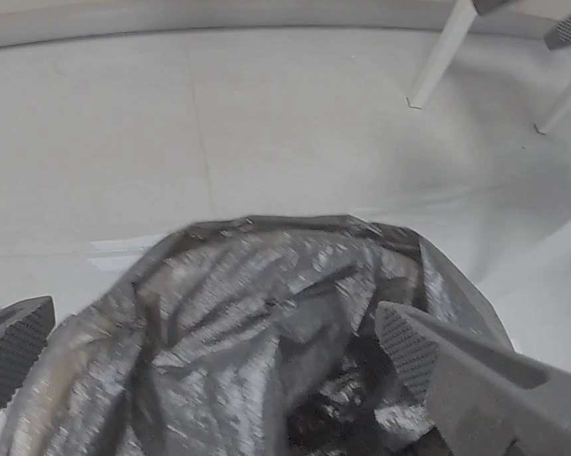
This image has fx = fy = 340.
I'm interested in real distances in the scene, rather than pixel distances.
dist the point at 330,56 to the point at 484,239?
Answer: 44.3 cm
Please estimate how far the point at 408,121 lies from the point at 376,158.
Answer: 12.8 cm
How far back from the point at 165,168 is the point at 408,121 along the optical axis?
Answer: 15.0 cm
